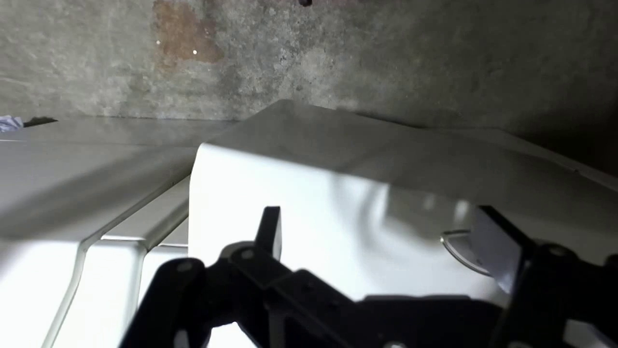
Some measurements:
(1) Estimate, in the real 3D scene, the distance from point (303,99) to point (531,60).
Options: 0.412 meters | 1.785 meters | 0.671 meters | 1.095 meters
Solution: 0.671 meters
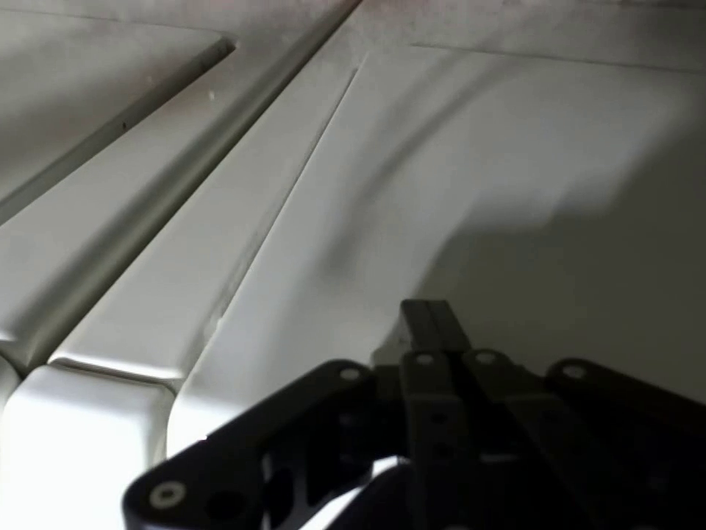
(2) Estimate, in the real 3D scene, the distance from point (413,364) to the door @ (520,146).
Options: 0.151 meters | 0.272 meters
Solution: 0.272 meters
